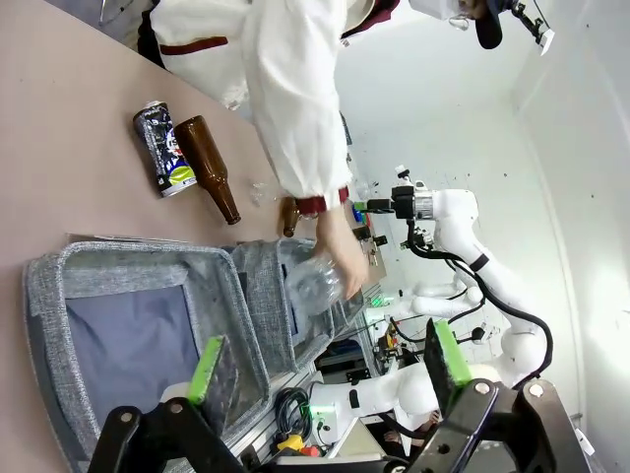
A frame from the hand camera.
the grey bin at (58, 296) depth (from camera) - 0.210 m
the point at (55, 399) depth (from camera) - 0.222 m
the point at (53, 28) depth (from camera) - 0.309 m
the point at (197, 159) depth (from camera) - 0.545 m
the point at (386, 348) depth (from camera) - 2.272 m
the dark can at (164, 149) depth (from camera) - 0.448 m
